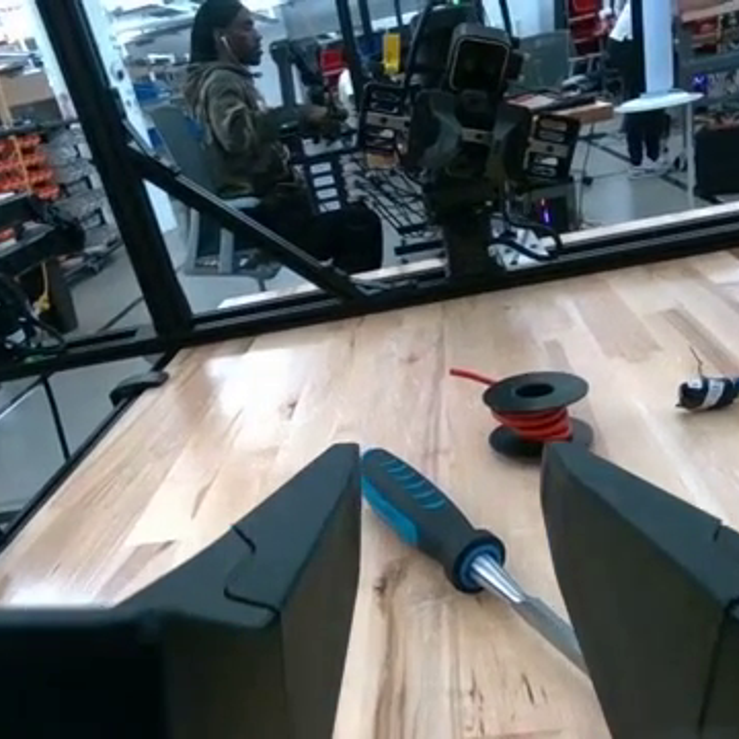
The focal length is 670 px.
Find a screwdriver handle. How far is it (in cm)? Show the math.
Location: (409, 501)
Edge pixels: (405, 540), (445, 494)
Size in pixels = √((445 − 405)² + (540 − 494)²) = 61 px
Actual size ≈ 3.3 cm
Distance from the camera = focal length × actual size / size in pixels = 670 × 3.3 / 61 = 36.2 cm
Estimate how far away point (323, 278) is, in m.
0.753
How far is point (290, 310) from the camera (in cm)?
78.2
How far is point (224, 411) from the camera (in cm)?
59.9
